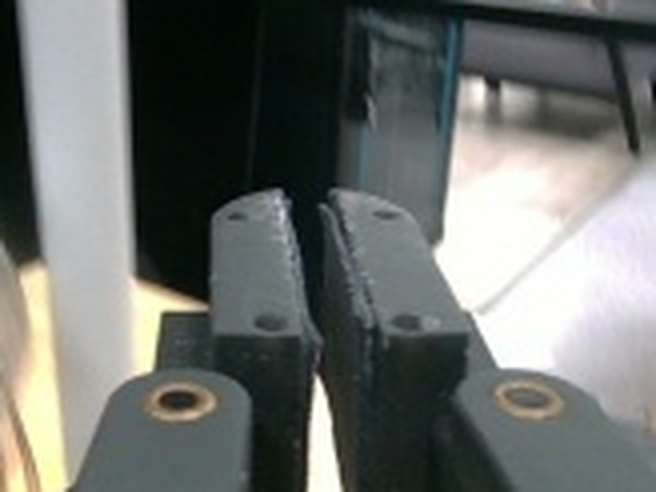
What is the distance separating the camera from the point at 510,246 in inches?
95.08

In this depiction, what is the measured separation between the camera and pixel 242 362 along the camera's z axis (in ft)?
0.261

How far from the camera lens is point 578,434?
0.069m

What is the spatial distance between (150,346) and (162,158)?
102.3cm

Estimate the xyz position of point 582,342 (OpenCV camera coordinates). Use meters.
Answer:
(0.554, 0.212, 1.972)

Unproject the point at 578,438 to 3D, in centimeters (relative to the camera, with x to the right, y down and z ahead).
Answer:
(1.9, 1.5, 6.8)

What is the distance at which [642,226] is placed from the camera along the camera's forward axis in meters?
2.581

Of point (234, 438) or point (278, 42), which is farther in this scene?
point (278, 42)

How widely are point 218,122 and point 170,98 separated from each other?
9.9 cm

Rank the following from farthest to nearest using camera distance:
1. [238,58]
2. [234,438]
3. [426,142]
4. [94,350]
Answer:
[426,142] → [238,58] → [94,350] → [234,438]

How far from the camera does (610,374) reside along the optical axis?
185.4 cm

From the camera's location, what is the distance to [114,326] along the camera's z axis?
0.191 metres

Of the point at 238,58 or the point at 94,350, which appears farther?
the point at 238,58

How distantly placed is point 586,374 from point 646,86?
196.7 cm

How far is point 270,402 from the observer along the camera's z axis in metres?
0.081

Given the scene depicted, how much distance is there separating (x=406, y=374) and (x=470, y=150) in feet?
10.332

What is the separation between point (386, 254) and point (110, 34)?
0.098 m

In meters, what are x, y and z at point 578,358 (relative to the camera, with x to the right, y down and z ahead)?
(0.526, 0.238, 1.902)

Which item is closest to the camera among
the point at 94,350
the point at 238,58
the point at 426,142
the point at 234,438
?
the point at 234,438

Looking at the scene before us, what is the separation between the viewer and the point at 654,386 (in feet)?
5.973

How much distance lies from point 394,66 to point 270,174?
343 millimetres

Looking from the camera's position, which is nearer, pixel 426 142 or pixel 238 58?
pixel 238 58

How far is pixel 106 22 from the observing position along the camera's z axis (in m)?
0.164
